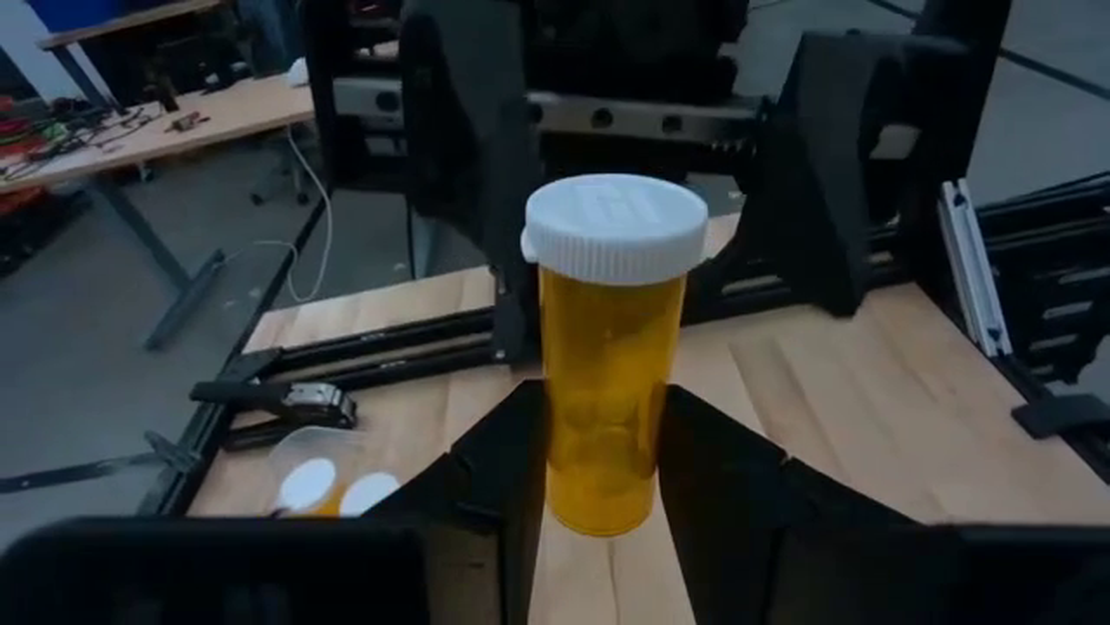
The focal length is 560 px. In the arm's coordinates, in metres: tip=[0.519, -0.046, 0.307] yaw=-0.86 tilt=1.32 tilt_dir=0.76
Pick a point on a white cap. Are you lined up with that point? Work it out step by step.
White cap: at (614, 224)
Where the gripper would land if lowered straight down: (610, 415)
Error right in the image: about 0.007 m
Error up in the image: about -0.010 m (measured in the arm's xy plane; from this camera angle, the point appears above the landing spot)
Image right, in the arm's axes = (cos(yaw), sin(yaw)) = (cos(-0.86), sin(-0.86)) = (0.652, -0.758)
Image up, in the arm's axes = (-sin(yaw), cos(yaw)) = (0.758, 0.652)
Move = error right * image right + error up * image up = 0.007 * (0.652, -0.758) + (-0.010) * (0.758, 0.652) = (-0.003, -0.012) m
Goal = tip + move = (0.519, -0.046) + (-0.003, -0.012) = (0.516, -0.058) m
Distance to move = sqrt((-0.003)^2 + (-0.012)^2) = 0.012 m
Lined up (within 0.02 m)? 0.012 < 0.02, so yes
